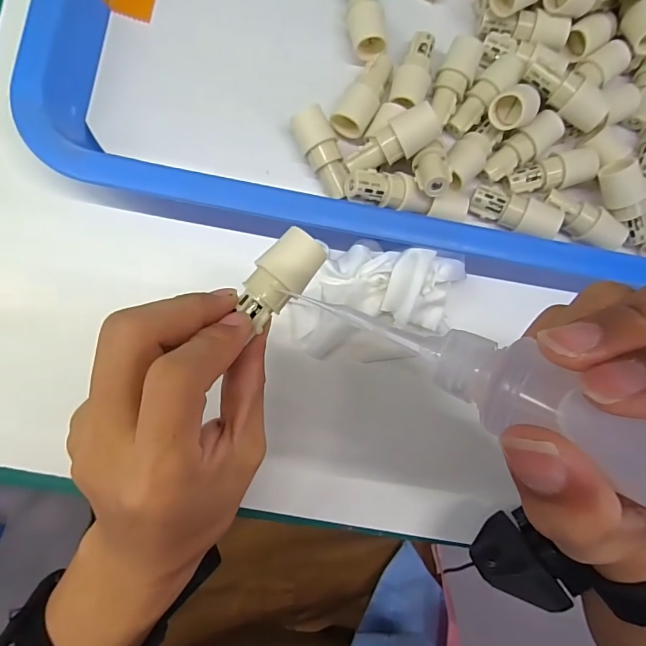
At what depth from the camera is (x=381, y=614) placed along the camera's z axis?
15.46 inches

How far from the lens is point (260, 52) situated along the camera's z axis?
279 millimetres

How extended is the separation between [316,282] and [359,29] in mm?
156

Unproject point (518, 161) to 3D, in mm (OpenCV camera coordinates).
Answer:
(122, -101, 271)

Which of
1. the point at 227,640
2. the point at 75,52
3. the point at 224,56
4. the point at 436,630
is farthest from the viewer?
the point at 436,630

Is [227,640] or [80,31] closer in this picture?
[80,31]

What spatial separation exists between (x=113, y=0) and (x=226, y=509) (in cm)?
29.9

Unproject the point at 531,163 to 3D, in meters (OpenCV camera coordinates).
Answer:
(0.132, -0.101, 0.274)

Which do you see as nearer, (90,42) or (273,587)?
(90,42)

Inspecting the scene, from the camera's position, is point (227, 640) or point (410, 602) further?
point (410, 602)

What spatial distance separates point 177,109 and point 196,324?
6.85 inches

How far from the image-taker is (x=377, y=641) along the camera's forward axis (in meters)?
0.332

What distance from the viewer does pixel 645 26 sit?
0.265 m

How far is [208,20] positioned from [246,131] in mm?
77

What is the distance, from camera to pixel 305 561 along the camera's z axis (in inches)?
17.06

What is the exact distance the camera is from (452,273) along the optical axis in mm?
255

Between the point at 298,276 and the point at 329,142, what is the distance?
0.118 m

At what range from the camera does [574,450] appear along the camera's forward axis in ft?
0.343

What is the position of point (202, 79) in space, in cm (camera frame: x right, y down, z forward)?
(-7.6, -15.3, 27.3)

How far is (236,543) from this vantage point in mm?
436

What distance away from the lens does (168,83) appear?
267 millimetres

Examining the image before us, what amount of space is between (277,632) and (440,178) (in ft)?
1.238

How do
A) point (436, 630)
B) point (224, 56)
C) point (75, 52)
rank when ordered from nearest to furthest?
point (75, 52), point (224, 56), point (436, 630)
